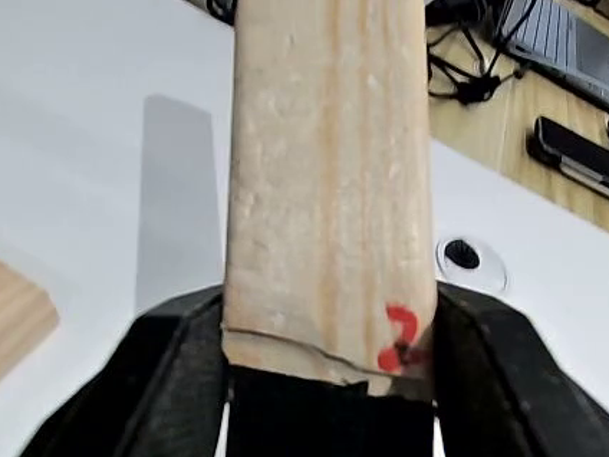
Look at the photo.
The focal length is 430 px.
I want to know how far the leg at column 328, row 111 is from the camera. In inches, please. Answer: 3.6 inches
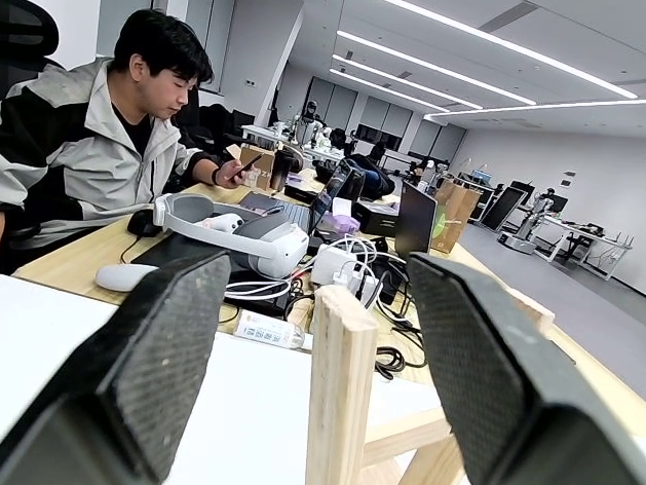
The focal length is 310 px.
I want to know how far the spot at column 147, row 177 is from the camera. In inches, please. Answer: 37.1 inches
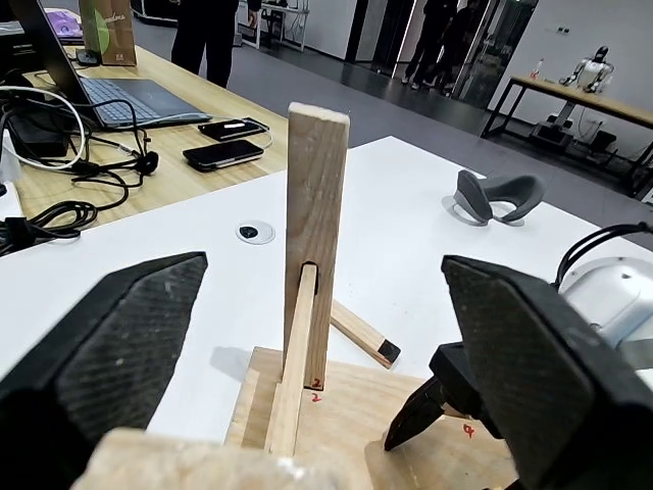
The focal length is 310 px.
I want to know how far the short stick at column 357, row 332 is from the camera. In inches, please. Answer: 13.7 inches
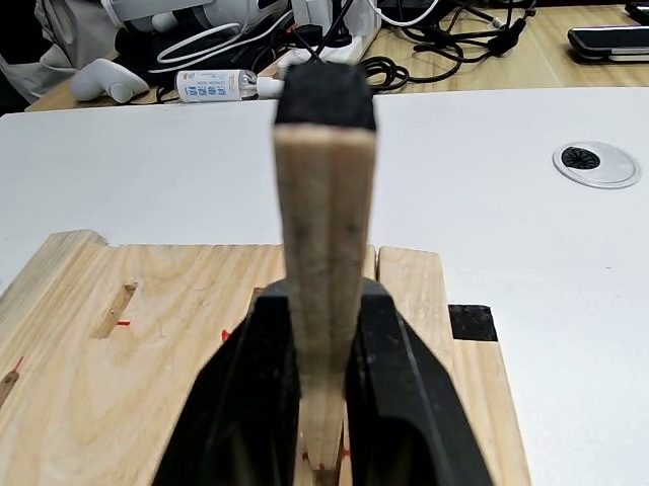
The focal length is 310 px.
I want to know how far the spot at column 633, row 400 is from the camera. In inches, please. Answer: 5.5 inches
